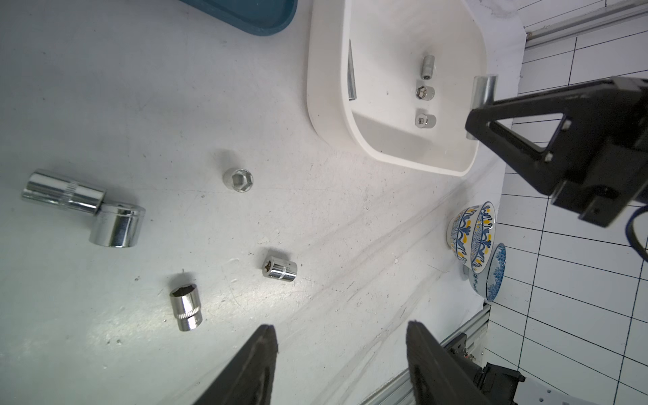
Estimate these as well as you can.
(1) How should I move, left or right, to get my gripper in line with the loose sockets? Tell me briefly.
Solution: The loose sockets? left.
(2) how far do the fingers have to go forward to get to the loose sockets
(in centimetres) Answer in a sentence.
Solution: The loose sockets are 8.7 cm ahead.
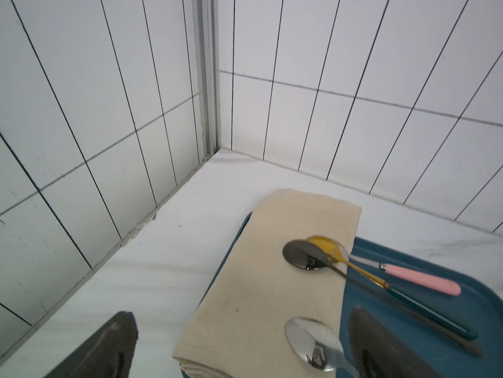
(3) How should I move, left or right, to get my gripper in line with the beige folded cloth at column 268, row 267? Tell me briefly.
Solution: The beige folded cloth at column 268, row 267? right.
(4) how far do the fingers have to go forward to get to the beige folded cloth at column 268, row 267
(in centimetres) Answer in a sentence.
Solution: The beige folded cloth at column 268, row 267 is 13.8 cm ahead.
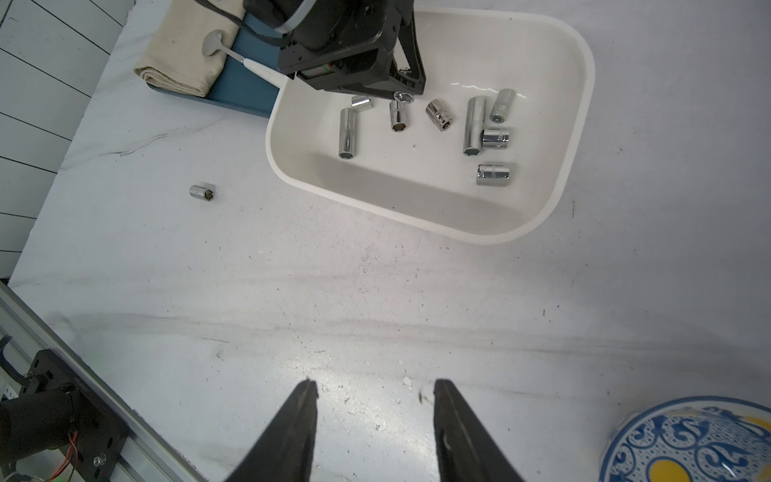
(5) How should I move, left or right, to get my gripper in line with the box at column 459, row 233? Tell me briefly.
Solution: The box at column 459, row 233? right.
(6) how far do the fingers have to go forward to get to the box at column 459, row 233
(in centimetres) Answer in a sentence.
Solution: The box at column 459, row 233 is 10.9 cm ahead.
